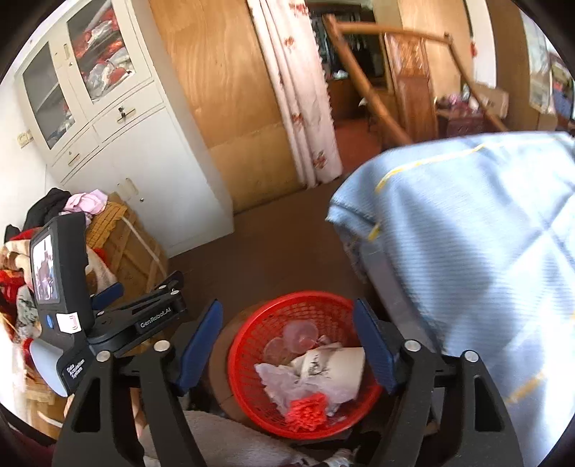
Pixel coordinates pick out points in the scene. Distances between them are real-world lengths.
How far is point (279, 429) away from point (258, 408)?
1.90 inches

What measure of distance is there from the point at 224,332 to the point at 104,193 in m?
1.03

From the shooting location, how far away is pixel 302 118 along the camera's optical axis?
4.219ft

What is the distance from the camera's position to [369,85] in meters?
0.42

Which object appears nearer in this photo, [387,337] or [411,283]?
[387,337]

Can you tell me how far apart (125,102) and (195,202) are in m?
0.68

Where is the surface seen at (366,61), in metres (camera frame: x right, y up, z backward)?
(1.116, 2.640, -2.216)

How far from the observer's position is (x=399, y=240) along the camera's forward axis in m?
0.12

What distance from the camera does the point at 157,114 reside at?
730 mm

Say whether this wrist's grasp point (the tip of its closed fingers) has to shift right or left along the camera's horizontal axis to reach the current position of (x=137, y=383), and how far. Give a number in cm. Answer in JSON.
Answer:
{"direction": "left", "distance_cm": 5.9}

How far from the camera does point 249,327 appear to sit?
29.8cm

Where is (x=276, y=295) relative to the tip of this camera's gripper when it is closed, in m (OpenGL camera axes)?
(-0.061, -0.196, -0.868)

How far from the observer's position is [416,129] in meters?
0.60

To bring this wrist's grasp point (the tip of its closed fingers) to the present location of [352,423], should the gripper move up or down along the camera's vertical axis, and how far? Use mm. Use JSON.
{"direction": "down", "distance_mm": 170}

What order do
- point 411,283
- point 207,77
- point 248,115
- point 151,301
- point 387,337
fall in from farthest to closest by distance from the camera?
point 248,115 > point 207,77 > point 151,301 > point 411,283 > point 387,337

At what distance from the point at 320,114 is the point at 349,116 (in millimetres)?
1786

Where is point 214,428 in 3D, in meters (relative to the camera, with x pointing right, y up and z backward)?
(-0.099, -0.243, -0.205)

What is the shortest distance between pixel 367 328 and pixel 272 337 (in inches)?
11.14

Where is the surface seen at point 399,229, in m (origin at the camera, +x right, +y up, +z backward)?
(0.068, 0.009, -0.124)

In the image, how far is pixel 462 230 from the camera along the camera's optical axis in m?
0.10

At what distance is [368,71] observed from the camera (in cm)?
230.2

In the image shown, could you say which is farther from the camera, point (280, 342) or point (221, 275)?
point (221, 275)

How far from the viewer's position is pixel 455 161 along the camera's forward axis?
14.0 cm

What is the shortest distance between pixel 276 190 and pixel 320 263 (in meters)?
0.80

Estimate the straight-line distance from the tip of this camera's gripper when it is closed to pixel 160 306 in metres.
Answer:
0.09

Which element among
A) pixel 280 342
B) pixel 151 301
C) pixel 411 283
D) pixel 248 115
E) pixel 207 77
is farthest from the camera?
pixel 248 115

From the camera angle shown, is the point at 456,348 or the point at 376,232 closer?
the point at 456,348
